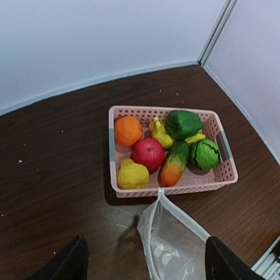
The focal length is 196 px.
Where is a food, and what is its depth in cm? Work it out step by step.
Position in the image: (161, 150)
Endpoints: (136, 143), (162, 162)
Size in pixels = √((162 − 136)² + (162 − 143)²) = 32 px
Physical size ≈ 7.4 cm
Depth = focal length × physical size / size in pixels = 196 × 7.4 / 32 = 45.3 cm
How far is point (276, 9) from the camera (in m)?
0.431
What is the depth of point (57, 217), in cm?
38.5
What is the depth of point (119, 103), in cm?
57.7
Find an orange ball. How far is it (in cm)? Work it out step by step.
Position in the image: (128, 131)
Endpoints: (126, 115), (129, 146)
Size in pixels = √((129 − 126)² + (146 − 115)²) = 31 px
Physical size ≈ 7.5 cm
Depth = focal length × physical size / size in pixels = 196 × 7.5 / 31 = 47.4 cm
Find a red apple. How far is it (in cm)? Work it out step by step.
Position in the image: (148, 153)
Endpoints: (136, 143), (162, 163)
Size in pixels = √((162 − 136)² + (163 − 143)²) = 33 px
Physical size ≈ 7.6 cm
Depth = focal length × physical size / size in pixels = 196 × 7.6 / 33 = 45.1 cm
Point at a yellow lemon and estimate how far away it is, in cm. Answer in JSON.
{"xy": [132, 174], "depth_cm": 40.3}
